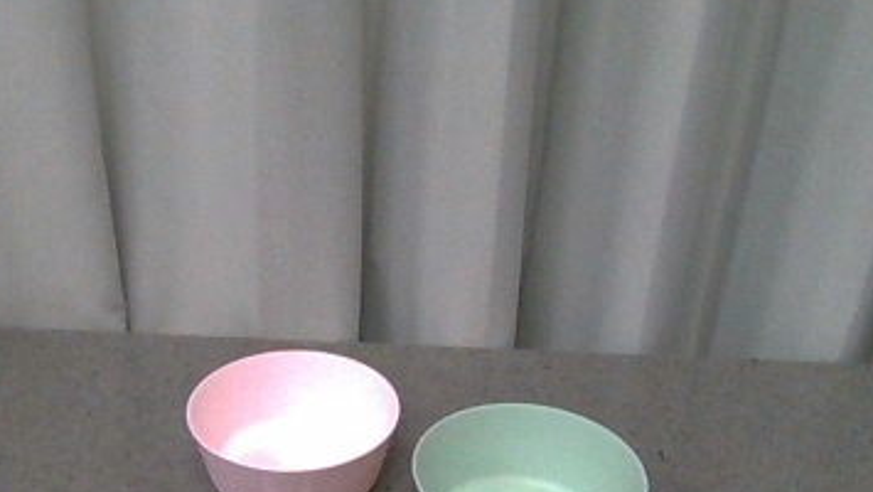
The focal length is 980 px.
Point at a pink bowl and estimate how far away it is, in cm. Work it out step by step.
Location: (291, 426)
Opposite edges: (193, 435), (389, 435)
Size in the image = 389 − 193 = 196 px
Actual size ≈ 11.2 cm
Depth = focal length × actual size ÷ size in the image = 980 × 11.2 ÷ 196 = 56.0 cm
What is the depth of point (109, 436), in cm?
60.7
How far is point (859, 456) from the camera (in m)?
0.589
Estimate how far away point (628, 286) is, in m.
0.694
